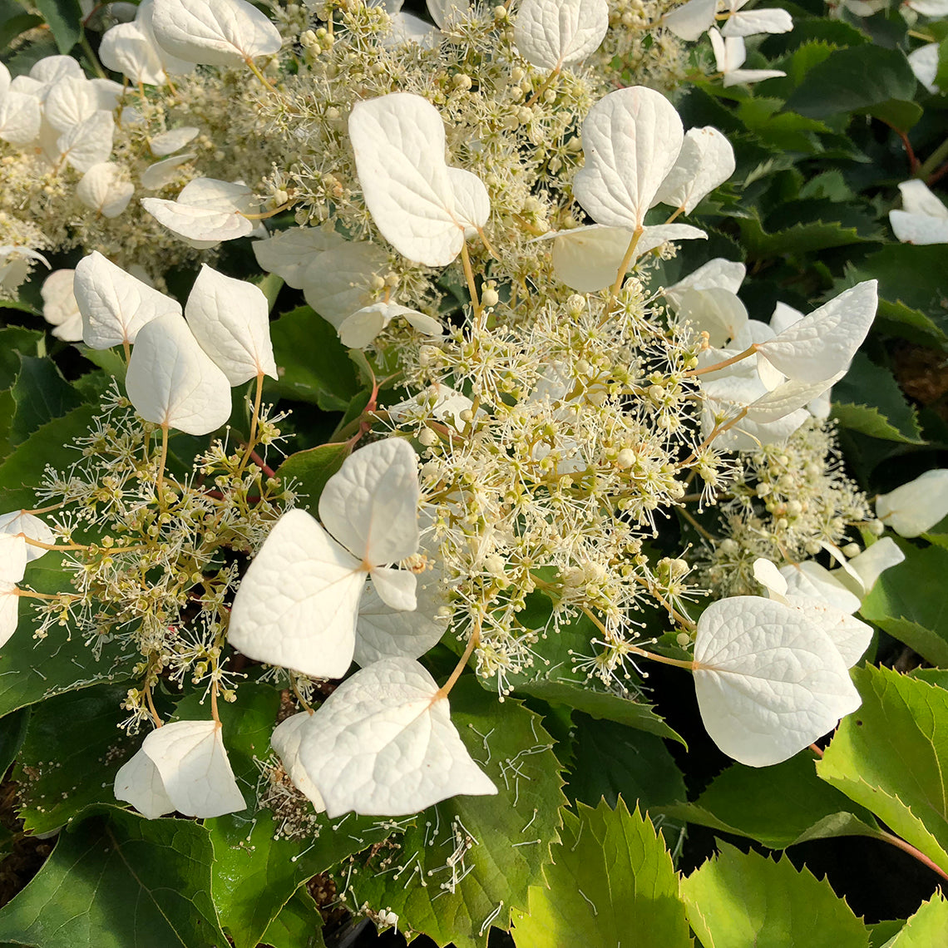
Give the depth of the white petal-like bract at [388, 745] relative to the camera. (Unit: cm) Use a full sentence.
The estimated depth of the white petal-like bract at [388, 745] from the camera is 21.7 centimeters.
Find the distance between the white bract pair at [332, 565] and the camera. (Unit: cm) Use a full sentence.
The camera is separated from the white bract pair at [332, 565] by 22.4 centimeters.
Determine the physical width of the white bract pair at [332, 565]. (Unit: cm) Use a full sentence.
The span of the white bract pair at [332, 565] from edge to edge is 3.6 centimeters.
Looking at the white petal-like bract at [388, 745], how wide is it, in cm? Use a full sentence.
In reality, the white petal-like bract at [388, 745] is 3.6 centimeters wide.
